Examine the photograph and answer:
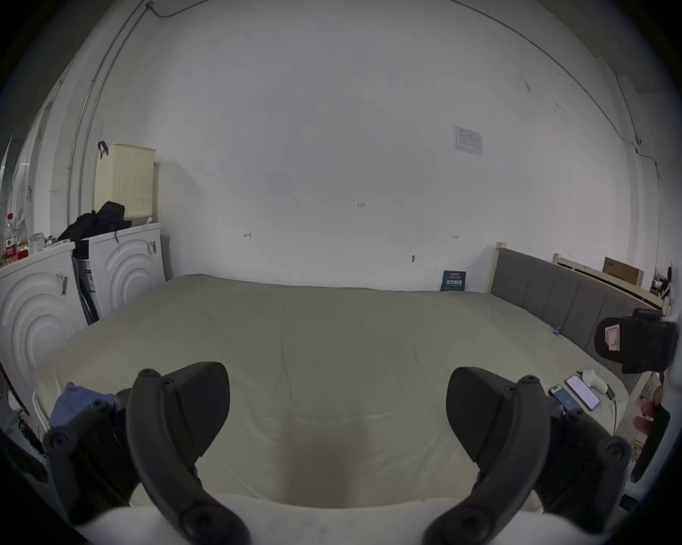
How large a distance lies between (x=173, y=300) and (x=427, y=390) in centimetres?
104.4

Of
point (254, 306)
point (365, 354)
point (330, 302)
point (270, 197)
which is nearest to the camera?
point (365, 354)

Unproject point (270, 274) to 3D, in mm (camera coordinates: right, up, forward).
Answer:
(-412, -9, 1216)

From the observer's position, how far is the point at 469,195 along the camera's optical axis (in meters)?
1.128

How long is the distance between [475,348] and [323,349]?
1.734 ft

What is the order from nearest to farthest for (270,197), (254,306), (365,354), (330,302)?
(365,354) < (254,306) < (330,302) < (270,197)

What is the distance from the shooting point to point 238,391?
0.411 m

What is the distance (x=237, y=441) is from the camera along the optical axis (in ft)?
0.950

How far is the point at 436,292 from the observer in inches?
47.08

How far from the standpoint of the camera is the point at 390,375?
520 mm

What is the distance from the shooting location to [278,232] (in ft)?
3.795

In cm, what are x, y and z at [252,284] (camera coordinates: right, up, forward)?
(-48.8, -6.9, 111.1)

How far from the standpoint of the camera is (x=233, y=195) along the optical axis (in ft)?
3.573

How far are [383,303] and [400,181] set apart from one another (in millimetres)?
675

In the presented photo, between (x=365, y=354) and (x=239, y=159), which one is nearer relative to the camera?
(x=365, y=354)

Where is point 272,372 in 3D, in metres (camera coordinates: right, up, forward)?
(-0.176, -0.258, 0.495)

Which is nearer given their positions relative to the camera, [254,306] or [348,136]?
[254,306]

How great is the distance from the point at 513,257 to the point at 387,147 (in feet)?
3.203

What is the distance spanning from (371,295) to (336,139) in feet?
2.846

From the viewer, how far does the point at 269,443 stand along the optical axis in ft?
0.994

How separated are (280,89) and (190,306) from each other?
125.7cm

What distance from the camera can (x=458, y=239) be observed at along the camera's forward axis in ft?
3.944

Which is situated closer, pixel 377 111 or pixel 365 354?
pixel 365 354
